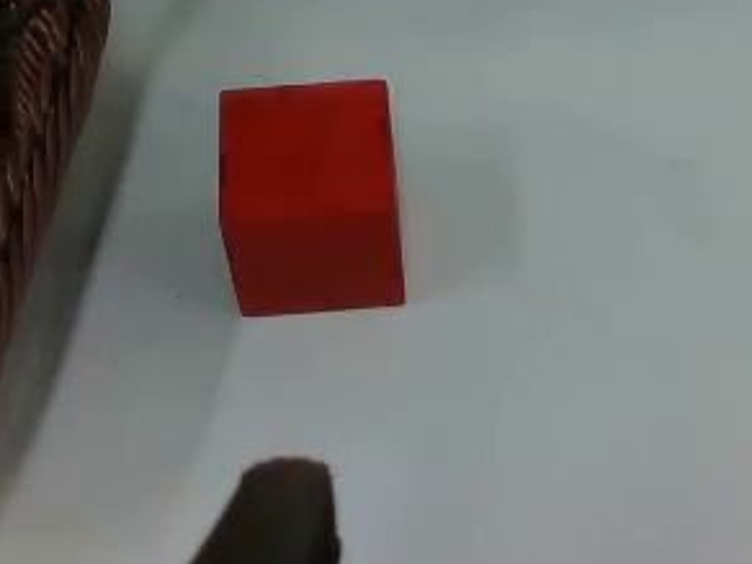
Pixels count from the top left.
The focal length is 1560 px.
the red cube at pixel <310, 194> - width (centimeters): 4.9
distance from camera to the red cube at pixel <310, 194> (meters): 0.433
